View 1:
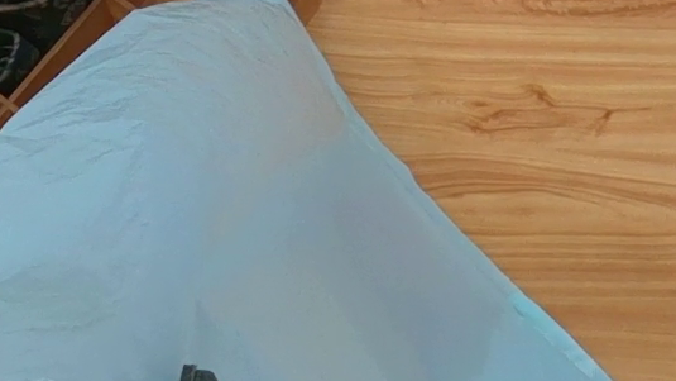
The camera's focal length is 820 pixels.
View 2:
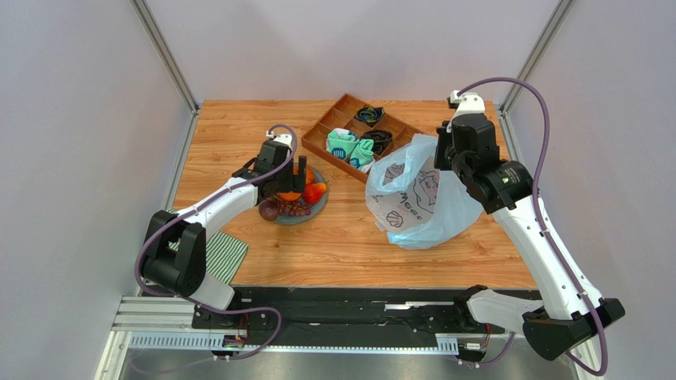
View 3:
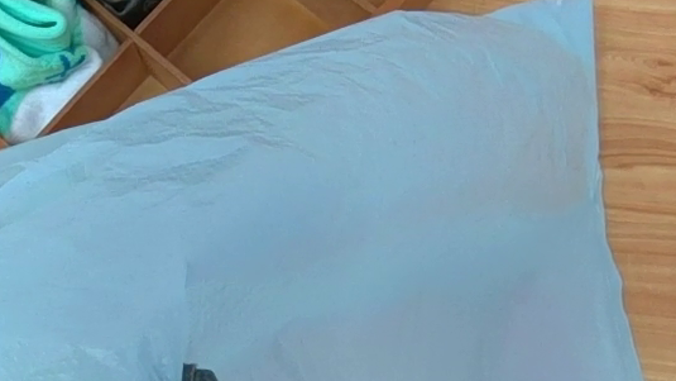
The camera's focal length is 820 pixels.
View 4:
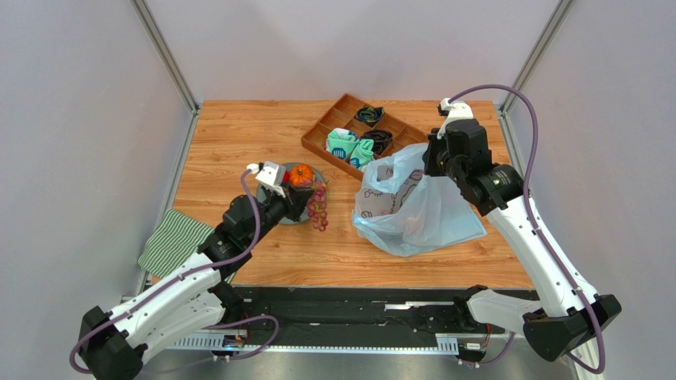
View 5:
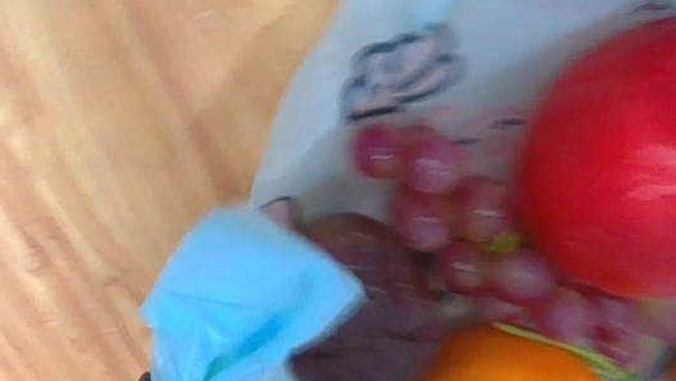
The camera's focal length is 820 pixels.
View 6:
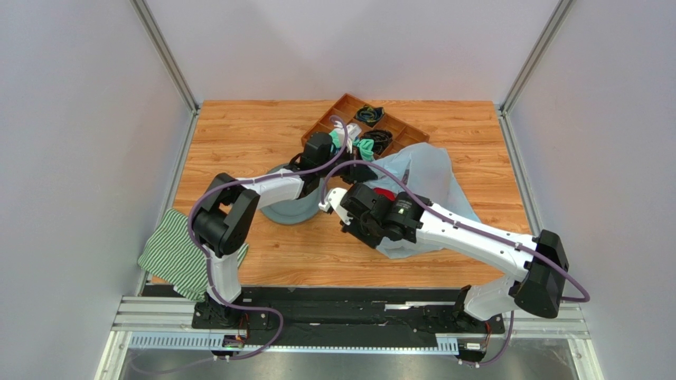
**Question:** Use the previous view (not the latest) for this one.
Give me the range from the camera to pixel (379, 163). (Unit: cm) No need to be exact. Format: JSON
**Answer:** {"estimate_cm": 27}

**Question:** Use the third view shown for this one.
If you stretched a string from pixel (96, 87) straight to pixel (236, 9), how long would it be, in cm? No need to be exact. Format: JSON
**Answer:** {"estimate_cm": 10}

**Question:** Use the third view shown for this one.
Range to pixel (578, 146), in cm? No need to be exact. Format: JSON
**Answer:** {"estimate_cm": 43}

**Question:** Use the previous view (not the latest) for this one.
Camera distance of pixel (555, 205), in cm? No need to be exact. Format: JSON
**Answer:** {"estimate_cm": 26}

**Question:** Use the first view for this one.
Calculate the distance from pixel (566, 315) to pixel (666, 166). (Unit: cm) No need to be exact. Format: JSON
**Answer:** {"estimate_cm": 11}

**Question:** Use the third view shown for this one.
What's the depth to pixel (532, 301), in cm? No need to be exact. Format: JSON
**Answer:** {"estimate_cm": 39}

